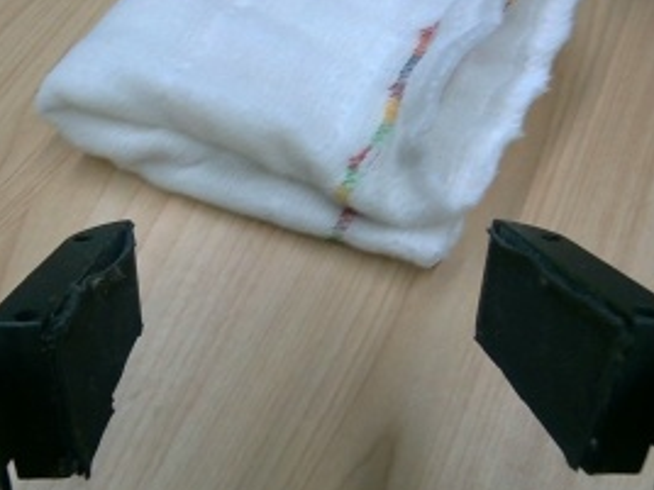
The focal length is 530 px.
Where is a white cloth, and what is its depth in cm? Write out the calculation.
Position in the image: (313, 101)
Endpoints: (52, 121), (521, 121)
Apparent size = 521 - 52 = 469 px
Physical size: about 14.4 cm
Depth = focal length * physical size / apparent size = 530 * 14.4 / 469 = 16.3 cm
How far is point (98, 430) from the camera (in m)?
0.084
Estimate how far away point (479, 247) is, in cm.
15.6
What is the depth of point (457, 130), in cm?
15.0
